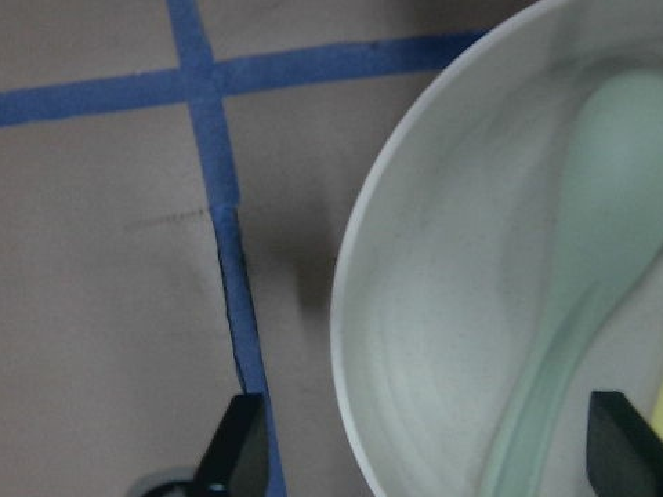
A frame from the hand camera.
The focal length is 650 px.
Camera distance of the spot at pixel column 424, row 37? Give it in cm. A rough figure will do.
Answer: 19 centimetres.
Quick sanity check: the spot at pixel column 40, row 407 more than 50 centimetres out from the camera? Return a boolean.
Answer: False
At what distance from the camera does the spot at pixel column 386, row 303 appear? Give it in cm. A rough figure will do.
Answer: 19 centimetres.
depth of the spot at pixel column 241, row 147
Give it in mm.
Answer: 197 millimetres.
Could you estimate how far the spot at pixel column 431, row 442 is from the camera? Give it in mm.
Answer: 201 millimetres.
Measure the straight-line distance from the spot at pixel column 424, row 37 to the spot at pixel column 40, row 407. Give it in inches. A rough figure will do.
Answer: 7 inches.
